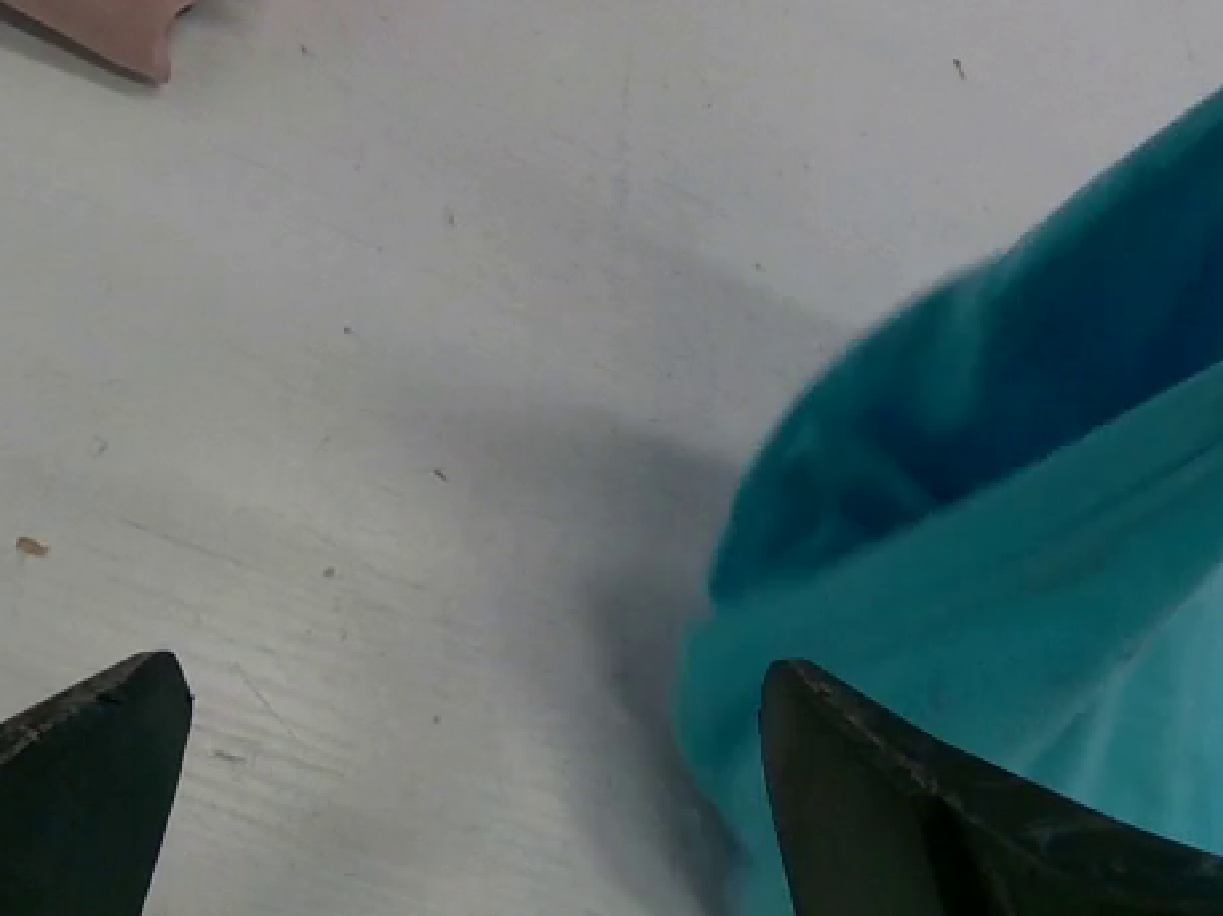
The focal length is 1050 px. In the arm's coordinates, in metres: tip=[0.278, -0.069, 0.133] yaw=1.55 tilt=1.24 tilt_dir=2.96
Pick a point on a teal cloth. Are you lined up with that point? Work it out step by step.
Teal cloth: at (1205, 666)
Where the gripper would land if lowered straight down: (272, 774)
Offset right in the image ≈ 0.313 m
Offset up in the image ≈ 0.049 m
Image right, in the arm's axes = (cos(yaw), sin(yaw)) = (cos(1.55), sin(1.55)) = (0.021, 1.000)
Image up, in the arm's axes = (-sin(yaw), cos(yaw)) = (-1.000, 0.021)
Move = offset right × image right + offset up × image up = 0.313 × (0.021, 1.000) + 0.049 × (-1.000, 0.021) = (-0.042, 0.314) m
Goal = tip + move = (0.278, -0.069) + (-0.042, 0.314) = (0.236, 0.245) m
Length of the move = √((-0.042)² + 0.314²) = 0.317 m
Lined up (within 0.02 m)? 0.317 ≥ 0.02, so no
